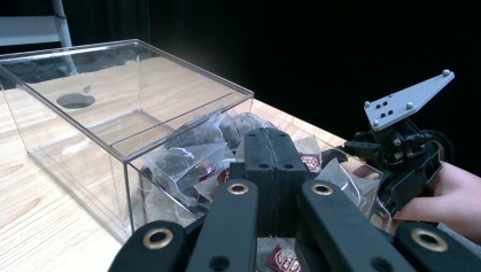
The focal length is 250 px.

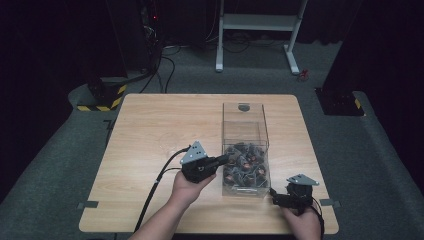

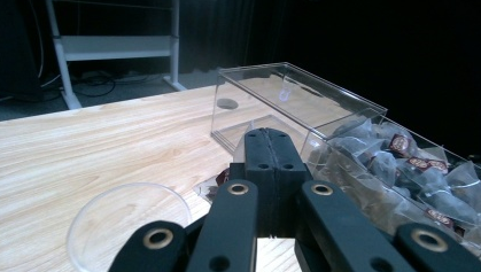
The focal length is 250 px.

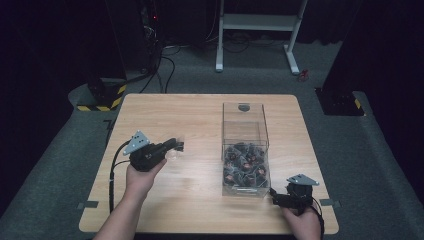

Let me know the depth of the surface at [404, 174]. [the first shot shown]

24.3 cm

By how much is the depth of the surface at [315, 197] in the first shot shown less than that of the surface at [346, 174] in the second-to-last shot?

18.7 cm

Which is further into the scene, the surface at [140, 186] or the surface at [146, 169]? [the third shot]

the surface at [146, 169]

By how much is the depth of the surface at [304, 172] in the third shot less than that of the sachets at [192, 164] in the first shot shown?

8.1 cm

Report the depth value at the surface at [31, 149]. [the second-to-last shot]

31.3 cm

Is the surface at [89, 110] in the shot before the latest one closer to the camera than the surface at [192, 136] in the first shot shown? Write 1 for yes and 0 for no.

0

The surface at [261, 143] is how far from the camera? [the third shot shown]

10.4 cm

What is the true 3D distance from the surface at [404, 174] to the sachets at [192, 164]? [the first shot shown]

21.0 cm

